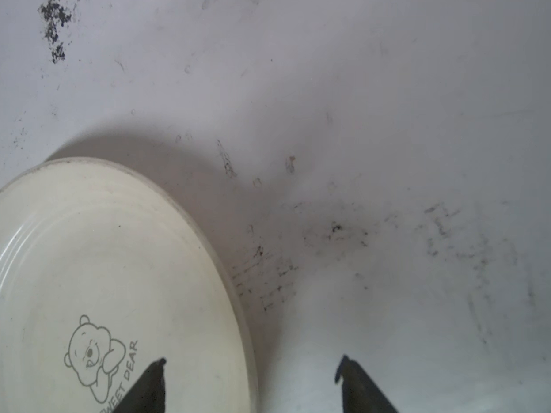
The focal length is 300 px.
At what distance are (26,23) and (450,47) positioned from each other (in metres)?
0.264

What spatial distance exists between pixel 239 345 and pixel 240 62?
130mm

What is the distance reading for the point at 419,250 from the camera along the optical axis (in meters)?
0.123

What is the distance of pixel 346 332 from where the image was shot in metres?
0.127

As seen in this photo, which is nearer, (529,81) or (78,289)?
(529,81)

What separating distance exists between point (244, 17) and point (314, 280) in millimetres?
127

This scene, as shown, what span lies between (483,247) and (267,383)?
103 millimetres

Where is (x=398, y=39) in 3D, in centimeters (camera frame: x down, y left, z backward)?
(-6.7, -5.2, -13.1)

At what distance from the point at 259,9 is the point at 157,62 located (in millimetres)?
62

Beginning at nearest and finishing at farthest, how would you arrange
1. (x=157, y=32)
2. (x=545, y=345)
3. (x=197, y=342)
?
1. (x=545, y=345)
2. (x=197, y=342)
3. (x=157, y=32)

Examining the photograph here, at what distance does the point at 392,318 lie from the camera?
0.405ft

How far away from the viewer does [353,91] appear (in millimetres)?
134

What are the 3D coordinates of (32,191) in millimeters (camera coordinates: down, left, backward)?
(-8, 152, -175)

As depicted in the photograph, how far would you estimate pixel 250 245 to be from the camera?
0.464 ft

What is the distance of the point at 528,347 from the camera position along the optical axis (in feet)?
0.366

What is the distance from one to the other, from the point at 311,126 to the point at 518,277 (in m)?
0.095

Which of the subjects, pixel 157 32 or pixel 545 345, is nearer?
pixel 545 345

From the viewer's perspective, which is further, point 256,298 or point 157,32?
point 157,32

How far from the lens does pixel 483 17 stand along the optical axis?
0.123m

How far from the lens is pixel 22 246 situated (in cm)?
18.2

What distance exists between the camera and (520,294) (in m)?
0.113

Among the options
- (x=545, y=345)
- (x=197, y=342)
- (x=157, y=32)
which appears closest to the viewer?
(x=545, y=345)

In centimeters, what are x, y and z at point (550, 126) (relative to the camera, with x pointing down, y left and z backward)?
(-2.7, -9.9, -11.5)
